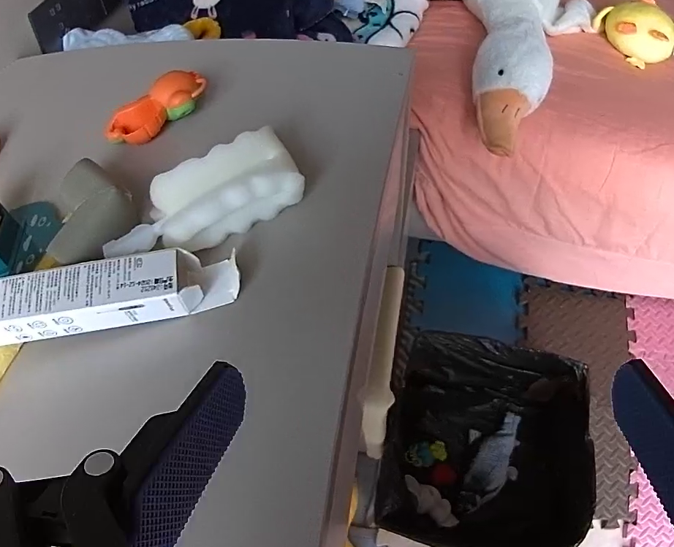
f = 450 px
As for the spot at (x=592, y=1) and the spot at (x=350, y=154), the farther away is the spot at (x=592, y=1).
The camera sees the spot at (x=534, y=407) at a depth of 834 millimetres.
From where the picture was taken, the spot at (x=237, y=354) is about 210 millimetres away.
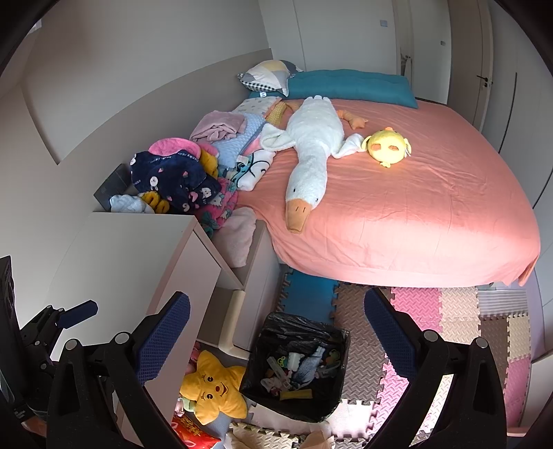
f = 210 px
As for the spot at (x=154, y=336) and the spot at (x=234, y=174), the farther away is the spot at (x=234, y=174).
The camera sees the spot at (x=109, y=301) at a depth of 289 millimetres.
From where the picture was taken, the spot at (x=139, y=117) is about 642 millimetres away.
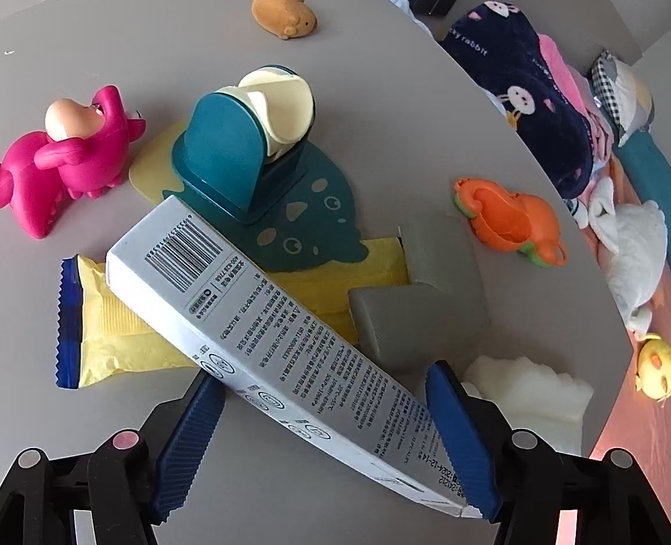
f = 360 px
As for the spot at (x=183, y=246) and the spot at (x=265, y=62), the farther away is the spot at (x=265, y=62).
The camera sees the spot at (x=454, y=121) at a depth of 229 millimetres.
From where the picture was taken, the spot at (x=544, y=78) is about 384 millimetres away.
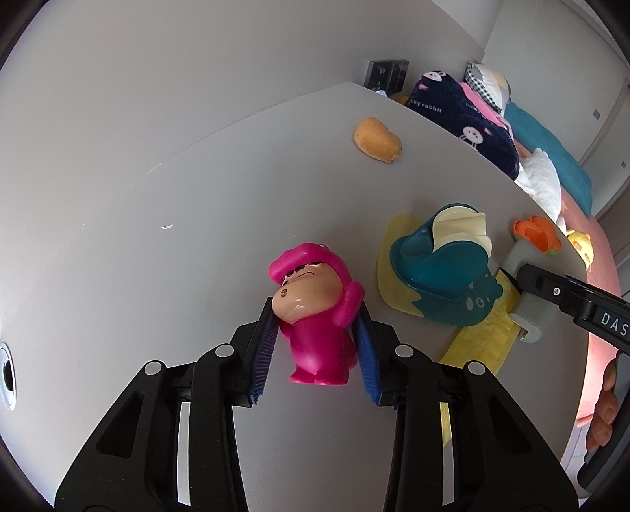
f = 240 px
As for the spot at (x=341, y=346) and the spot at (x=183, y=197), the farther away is the spot at (x=183, y=197).
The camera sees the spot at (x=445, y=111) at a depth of 392 millimetres.
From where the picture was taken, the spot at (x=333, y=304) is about 96 millimetres away.
